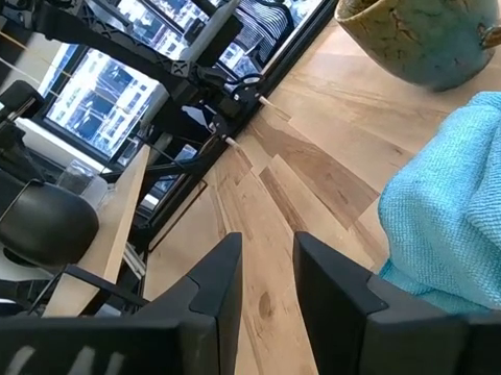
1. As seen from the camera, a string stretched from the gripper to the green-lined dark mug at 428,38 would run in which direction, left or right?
right
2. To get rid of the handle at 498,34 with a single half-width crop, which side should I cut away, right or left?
right
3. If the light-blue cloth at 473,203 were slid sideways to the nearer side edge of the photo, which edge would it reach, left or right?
right
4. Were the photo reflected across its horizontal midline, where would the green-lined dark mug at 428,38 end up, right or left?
right
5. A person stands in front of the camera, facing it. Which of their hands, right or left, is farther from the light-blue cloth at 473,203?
right
